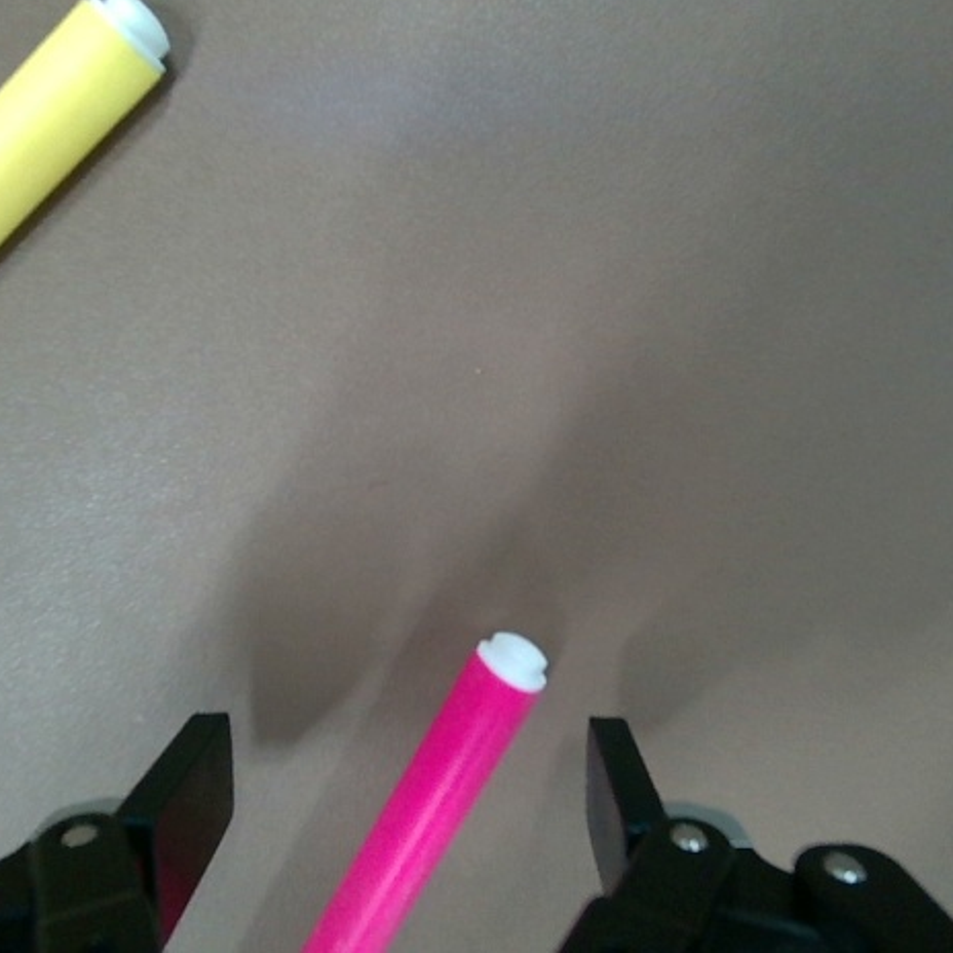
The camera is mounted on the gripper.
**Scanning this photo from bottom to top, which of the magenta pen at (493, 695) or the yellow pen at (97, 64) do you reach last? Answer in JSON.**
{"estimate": "the yellow pen"}

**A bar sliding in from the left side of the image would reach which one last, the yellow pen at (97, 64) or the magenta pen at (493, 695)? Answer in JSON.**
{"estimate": "the magenta pen"}

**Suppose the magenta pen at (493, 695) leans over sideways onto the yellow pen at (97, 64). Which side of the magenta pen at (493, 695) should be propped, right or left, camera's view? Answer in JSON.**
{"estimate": "left"}

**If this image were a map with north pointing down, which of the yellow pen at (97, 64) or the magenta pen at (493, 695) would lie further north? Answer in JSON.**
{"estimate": "the magenta pen"}

